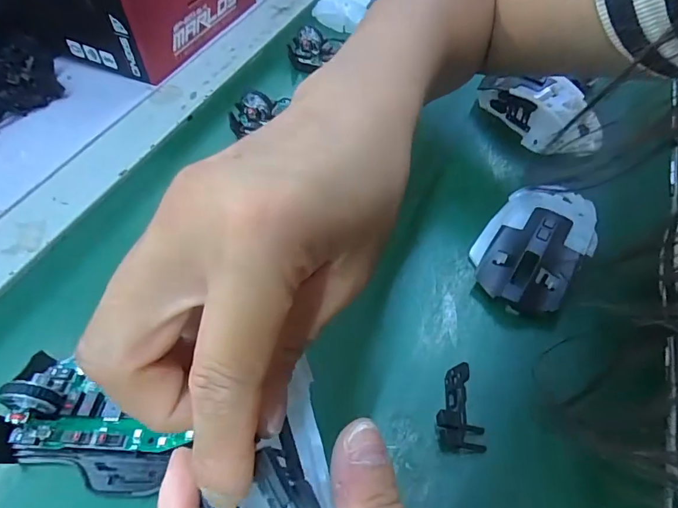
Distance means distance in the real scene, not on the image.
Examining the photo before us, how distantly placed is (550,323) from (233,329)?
0.22m

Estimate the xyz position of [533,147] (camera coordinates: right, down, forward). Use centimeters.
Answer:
(16.2, -8.8, 36.1)

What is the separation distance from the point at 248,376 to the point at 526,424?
0.648ft

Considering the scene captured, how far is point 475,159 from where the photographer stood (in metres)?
0.37

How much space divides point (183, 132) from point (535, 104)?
30.4 cm

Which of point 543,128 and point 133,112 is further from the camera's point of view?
point 133,112

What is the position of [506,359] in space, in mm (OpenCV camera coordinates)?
(102, 64, 264)

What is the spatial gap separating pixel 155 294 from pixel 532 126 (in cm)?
33.7

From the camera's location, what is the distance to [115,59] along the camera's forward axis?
44.9 cm

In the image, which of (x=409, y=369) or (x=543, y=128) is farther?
(x=543, y=128)

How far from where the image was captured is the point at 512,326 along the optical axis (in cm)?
27.0

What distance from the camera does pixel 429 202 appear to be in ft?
1.11

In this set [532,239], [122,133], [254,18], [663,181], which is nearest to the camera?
[532,239]

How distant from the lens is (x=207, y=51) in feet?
1.56

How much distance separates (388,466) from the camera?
141 mm

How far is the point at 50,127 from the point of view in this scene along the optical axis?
0.43m

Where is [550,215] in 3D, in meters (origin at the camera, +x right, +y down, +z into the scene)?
(0.135, -0.024, 0.275)

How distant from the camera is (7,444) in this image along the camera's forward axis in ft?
0.79

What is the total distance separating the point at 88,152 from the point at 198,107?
9.9 cm

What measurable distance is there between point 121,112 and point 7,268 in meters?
0.18

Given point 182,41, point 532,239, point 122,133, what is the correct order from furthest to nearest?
point 182,41
point 122,133
point 532,239

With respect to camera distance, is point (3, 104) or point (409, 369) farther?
point (3, 104)

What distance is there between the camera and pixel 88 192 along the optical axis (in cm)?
36.9
